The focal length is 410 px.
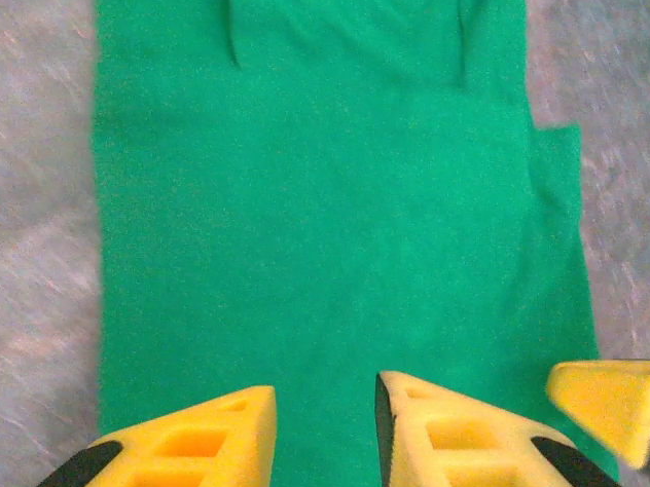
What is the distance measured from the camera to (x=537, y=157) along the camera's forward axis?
0.838 ft

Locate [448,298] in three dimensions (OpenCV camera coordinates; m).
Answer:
(0.061, 0.027, 0.201)

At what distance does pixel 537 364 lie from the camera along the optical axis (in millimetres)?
218

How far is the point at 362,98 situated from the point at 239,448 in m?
0.176

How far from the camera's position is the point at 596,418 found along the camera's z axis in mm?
156

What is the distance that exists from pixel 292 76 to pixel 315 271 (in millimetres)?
90

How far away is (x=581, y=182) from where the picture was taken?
0.278 meters

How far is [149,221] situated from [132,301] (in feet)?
0.099

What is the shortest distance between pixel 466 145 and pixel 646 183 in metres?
0.190

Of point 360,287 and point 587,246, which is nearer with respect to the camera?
point 360,287

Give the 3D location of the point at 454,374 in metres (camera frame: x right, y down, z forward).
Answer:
(0.062, 0.063, 0.193)

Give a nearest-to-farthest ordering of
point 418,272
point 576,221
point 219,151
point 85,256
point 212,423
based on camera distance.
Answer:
point 212,423 < point 85,256 < point 219,151 < point 418,272 < point 576,221

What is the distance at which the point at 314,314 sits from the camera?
0.170 meters

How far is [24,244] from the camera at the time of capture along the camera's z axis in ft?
0.445

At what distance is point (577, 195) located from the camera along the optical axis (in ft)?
0.877

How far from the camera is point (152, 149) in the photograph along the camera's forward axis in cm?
15.4

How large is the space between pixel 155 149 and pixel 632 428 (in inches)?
7.99

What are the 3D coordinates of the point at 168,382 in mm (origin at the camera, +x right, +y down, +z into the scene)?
(-56, 49, 142)

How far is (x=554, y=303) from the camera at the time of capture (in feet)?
0.774

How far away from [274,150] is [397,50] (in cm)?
9.4

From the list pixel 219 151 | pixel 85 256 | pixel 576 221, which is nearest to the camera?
pixel 85 256

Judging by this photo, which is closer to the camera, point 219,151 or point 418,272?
point 219,151

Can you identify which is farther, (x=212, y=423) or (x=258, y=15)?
(x=258, y=15)
